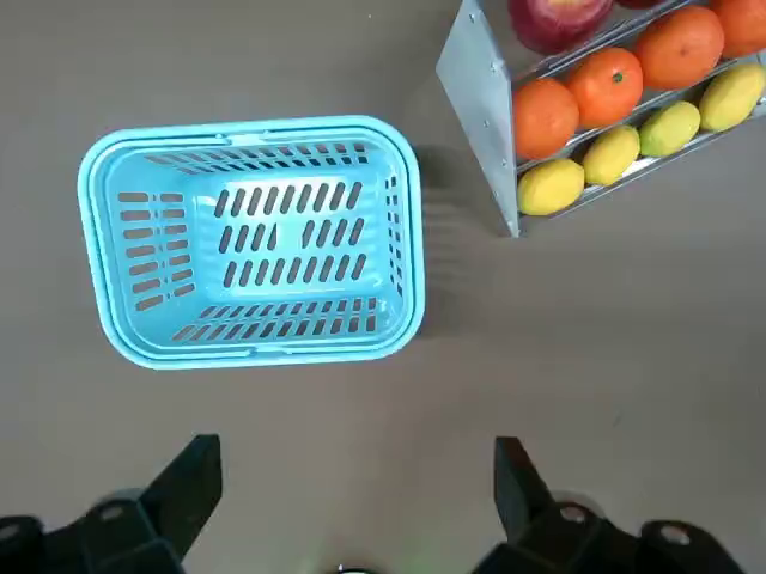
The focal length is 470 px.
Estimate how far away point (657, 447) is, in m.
0.671
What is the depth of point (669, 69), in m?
0.437
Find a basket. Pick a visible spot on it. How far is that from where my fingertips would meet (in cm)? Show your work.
Where the fingertips would meet: pixel (360, 444), depth: about 15.6 cm
Basket: pixel (253, 355), depth: about 46.5 cm
Forward = object depth - fingertip depth = 46.5 - 15.6 = 30.9 cm
Right of the fingertips: about -12.4 cm
Down from the fingertips: about 1.2 cm
Total distance = sqrt(forward^2 + right^2 + down^2) = sqrt(30.9^2 + (-12.4)^2 + 1.2^2) = 33.3 cm
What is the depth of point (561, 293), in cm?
62.9
